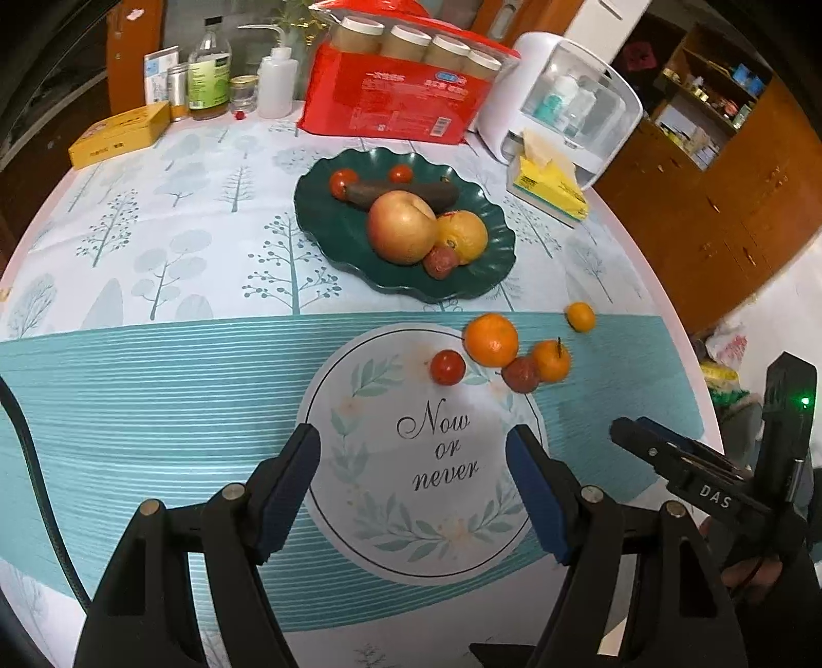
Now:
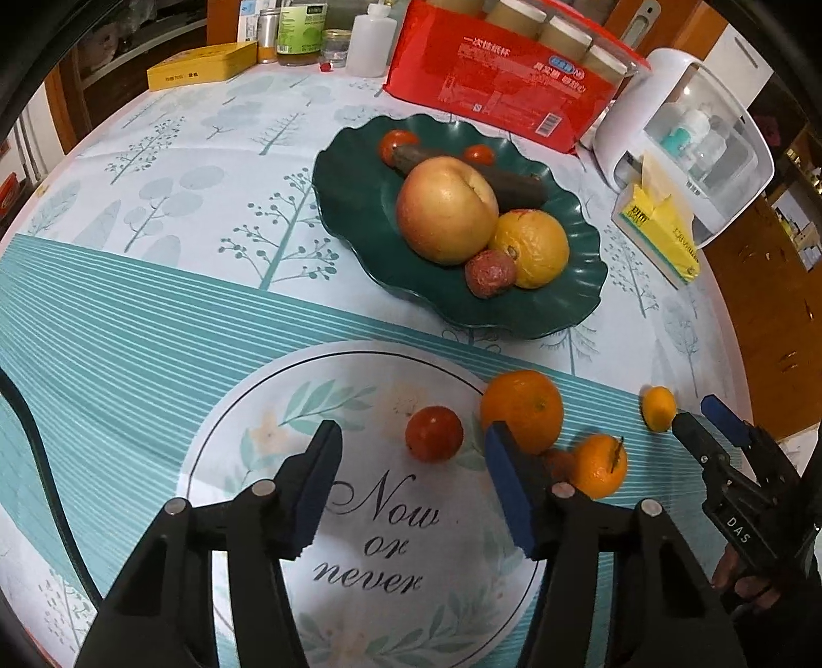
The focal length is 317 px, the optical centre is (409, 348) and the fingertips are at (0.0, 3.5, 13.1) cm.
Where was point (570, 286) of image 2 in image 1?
[493, 253]
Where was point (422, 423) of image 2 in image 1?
[437, 364]
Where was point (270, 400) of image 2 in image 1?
[338, 384]
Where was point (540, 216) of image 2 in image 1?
[463, 214]
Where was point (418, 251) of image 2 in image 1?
[393, 260]
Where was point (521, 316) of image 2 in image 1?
[467, 283]
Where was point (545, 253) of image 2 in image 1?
[473, 238]
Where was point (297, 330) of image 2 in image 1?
[334, 334]
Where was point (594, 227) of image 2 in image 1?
[497, 205]
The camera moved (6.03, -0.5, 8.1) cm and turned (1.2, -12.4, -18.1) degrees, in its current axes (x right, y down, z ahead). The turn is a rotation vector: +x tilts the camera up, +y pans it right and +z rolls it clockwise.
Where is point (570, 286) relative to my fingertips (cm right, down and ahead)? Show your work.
Same point in image 1: (493, 253)
Lens distortion: too large to triangulate
Estimated depth ≈ 21.3 cm
Right of the camera ≈ 12.1 cm
Down from the camera ≈ -4.7 cm
From the fingertips = (right, down, depth) - fingertips = (12.1, -4.7, 21.3) - (0.0, 3.5, 13.1) = (12.1, -8.2, 8.2) cm
Is that point where the fingertips would close? no
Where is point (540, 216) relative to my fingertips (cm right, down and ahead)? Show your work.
Same point in image 1: (463, 214)
Lens distortion: too large to triangulate
Estimated depth ≈ 17.6 cm
Right of the camera ≈ 8.4 cm
Down from the camera ≈ -8.4 cm
From the fingertips = (right, down, depth) - fingertips = (8.4, -8.4, 17.6) - (0.0, 3.5, 13.1) = (8.4, -11.9, 4.5) cm
Is that point where the fingertips would close? no
